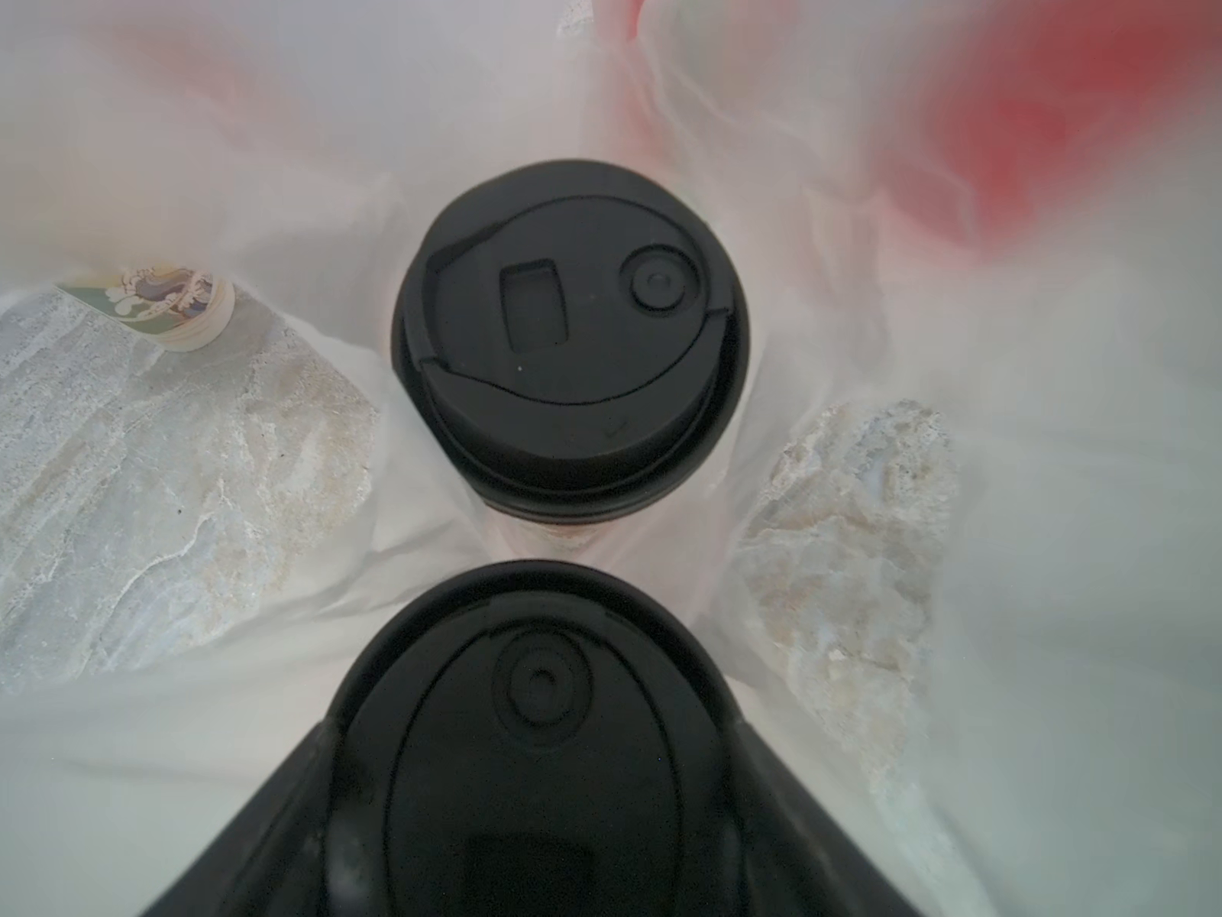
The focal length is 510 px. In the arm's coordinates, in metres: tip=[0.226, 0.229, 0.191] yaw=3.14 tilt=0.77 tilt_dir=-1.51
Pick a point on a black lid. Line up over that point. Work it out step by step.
Black lid: at (538, 246)
Going straight down, the gripper lands at: (547, 751)
Gap right in the picture ≈ -0.002 m
Gap up in the picture ≈ 0.103 m
Picture right, in the arm's axes = (cos(yaw), sin(yaw)) = (cos(3.14), sin(3.14)) = (-1.000, 0.002)
Picture up, in the arm's axes = (-sin(yaw), cos(yaw)) = (-0.002, -1.000)
Move = gap right × picture right + gap up × picture up = -0.002 × (-1.000, 0.002) + 0.103 × (-0.002, -1.000) = (0.002, -0.103) m
New position = tip + move = (0.226, 0.229) + (0.002, -0.103) = (0.228, 0.126) m
Length of the move = √(0.002² + (-0.103)²) = 0.103 m
Lined up already (within 0.02 m)? 0.103 ≥ 0.02, so no
